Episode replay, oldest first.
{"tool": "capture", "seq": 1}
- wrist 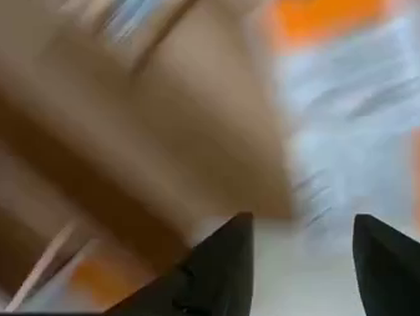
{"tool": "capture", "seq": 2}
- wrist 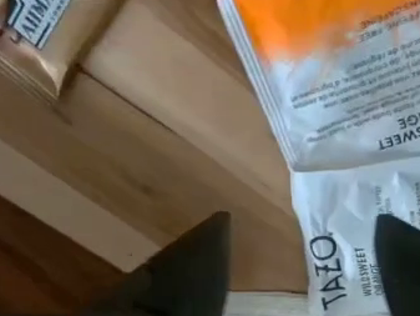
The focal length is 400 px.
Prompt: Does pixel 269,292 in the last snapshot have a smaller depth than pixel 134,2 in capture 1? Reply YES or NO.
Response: YES

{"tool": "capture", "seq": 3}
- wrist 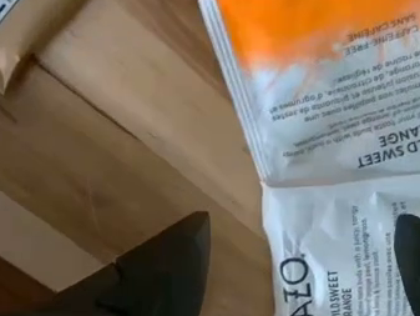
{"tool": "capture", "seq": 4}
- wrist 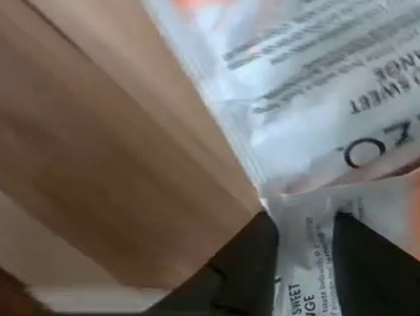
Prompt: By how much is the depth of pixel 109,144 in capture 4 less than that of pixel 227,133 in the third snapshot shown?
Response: 0.023 metres

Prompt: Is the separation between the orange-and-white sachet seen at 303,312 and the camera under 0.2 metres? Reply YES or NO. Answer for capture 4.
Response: YES

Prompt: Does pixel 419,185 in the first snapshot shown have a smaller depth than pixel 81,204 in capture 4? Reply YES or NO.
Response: NO

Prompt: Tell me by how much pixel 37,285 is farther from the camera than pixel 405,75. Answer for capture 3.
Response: 0.040 metres

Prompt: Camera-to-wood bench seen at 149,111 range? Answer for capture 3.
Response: 0.126 metres

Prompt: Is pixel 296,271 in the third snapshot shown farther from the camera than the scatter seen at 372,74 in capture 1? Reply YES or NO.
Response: NO

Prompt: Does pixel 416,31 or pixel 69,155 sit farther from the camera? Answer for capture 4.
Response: pixel 69,155

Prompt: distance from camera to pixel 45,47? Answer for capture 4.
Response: 0.095 metres

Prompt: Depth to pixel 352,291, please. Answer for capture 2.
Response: 0.144 metres

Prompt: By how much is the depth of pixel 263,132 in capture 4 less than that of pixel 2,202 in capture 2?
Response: 0.079 metres

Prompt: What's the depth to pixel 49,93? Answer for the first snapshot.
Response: 0.224 metres

